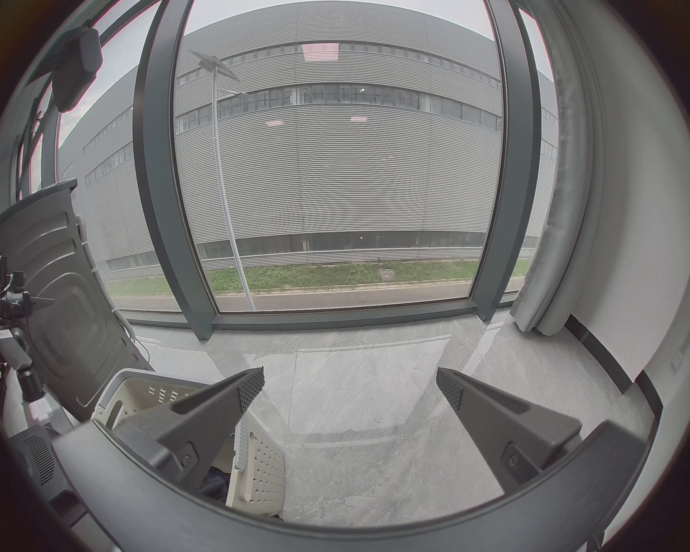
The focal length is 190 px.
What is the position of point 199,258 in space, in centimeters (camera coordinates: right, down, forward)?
(-68.9, -8.3, 74.3)

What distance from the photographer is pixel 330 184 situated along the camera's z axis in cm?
66.3

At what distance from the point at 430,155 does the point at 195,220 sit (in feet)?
3.35

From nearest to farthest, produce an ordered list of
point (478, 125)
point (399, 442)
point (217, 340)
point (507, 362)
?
point (399, 442) < point (478, 125) < point (507, 362) < point (217, 340)

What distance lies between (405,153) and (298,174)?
41.3 cm

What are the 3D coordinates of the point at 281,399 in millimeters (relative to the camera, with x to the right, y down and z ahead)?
(-228, 439, 571)

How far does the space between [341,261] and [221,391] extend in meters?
0.77

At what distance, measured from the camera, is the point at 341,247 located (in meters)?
0.79

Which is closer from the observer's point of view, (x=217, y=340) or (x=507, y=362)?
(x=507, y=362)

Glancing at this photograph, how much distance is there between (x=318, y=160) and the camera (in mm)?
616

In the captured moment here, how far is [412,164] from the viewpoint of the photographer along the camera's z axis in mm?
645

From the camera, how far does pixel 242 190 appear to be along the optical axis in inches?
24.96

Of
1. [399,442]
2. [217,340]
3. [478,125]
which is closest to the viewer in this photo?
[399,442]

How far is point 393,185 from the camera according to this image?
0.68 metres

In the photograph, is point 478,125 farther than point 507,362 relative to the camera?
No

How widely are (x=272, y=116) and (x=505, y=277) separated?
1.22 meters

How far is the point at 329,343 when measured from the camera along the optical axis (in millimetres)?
811

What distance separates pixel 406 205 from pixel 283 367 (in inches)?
32.90

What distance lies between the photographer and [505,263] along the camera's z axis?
28.25 inches

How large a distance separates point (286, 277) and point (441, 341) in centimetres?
77.7

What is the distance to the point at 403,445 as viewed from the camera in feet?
1.41

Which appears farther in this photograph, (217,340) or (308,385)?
(217,340)

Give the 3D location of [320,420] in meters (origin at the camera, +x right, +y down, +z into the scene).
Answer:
(-0.081, 0.470, 0.510)
